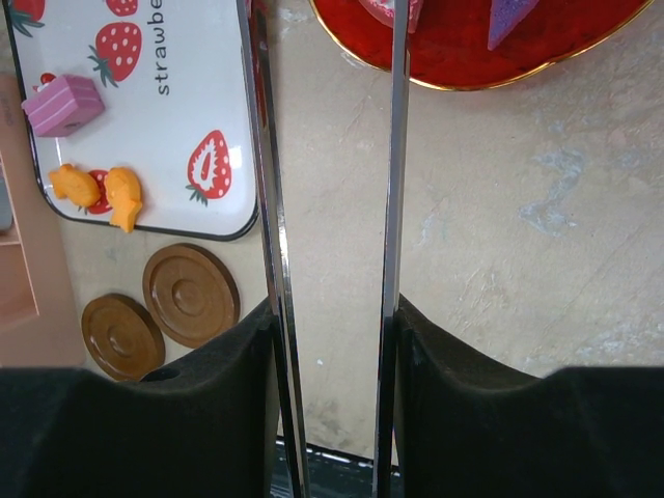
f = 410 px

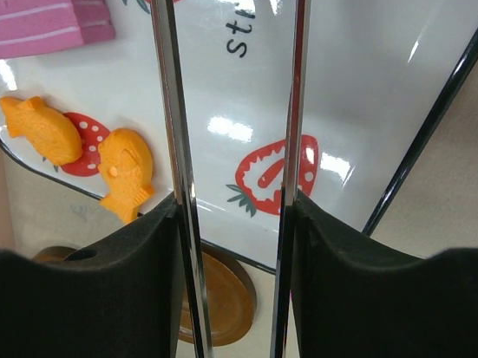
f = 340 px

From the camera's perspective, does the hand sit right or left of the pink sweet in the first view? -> right
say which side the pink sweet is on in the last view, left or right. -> left
